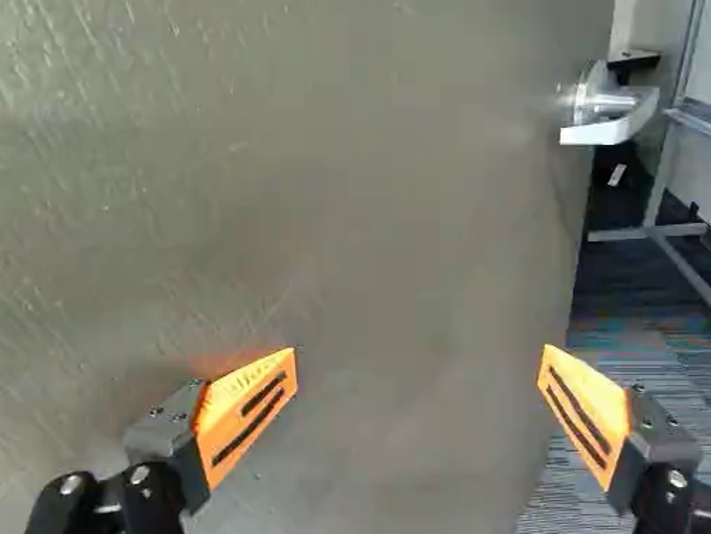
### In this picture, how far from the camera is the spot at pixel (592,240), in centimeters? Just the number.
167.2

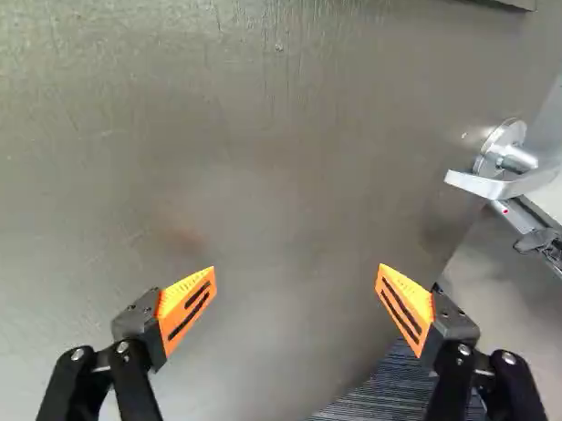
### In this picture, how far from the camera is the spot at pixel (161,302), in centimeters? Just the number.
13.2

